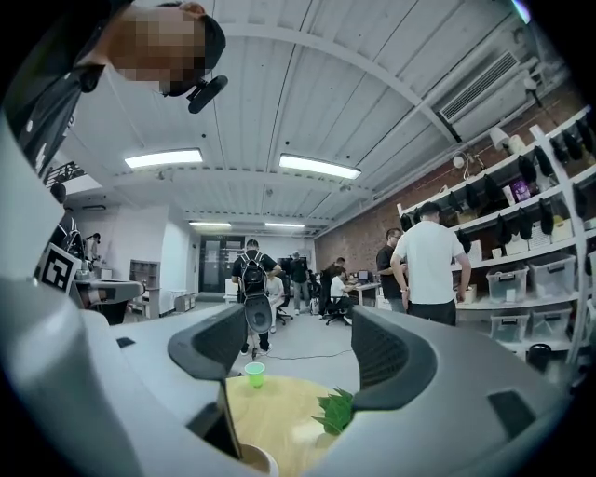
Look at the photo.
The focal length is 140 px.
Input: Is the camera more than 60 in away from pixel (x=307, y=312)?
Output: yes
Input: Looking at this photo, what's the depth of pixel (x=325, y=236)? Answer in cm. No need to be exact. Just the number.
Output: 543
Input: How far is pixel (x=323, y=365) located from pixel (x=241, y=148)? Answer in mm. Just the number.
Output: 3162
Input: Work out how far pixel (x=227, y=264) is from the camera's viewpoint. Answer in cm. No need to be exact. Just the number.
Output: 496
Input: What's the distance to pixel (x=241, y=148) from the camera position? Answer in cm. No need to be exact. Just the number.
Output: 184
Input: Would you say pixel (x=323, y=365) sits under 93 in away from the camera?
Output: yes
